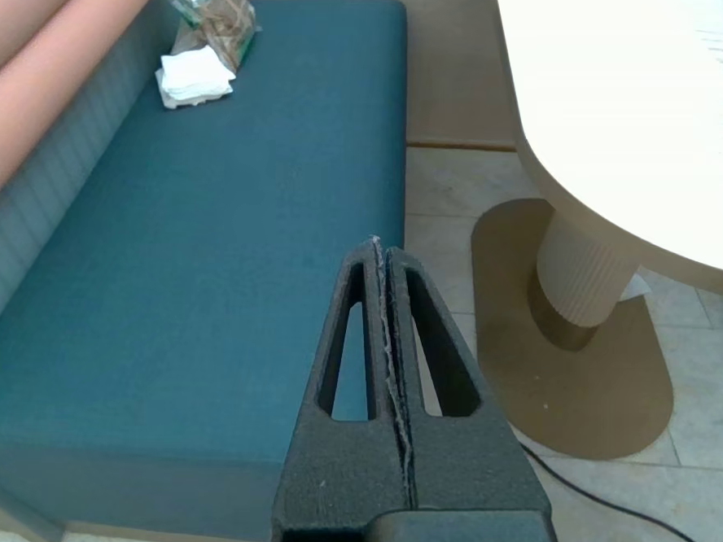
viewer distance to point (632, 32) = 55.0 cm
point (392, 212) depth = 82.0 cm
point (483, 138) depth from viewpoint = 165.1 cm
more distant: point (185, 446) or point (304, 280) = point (304, 280)
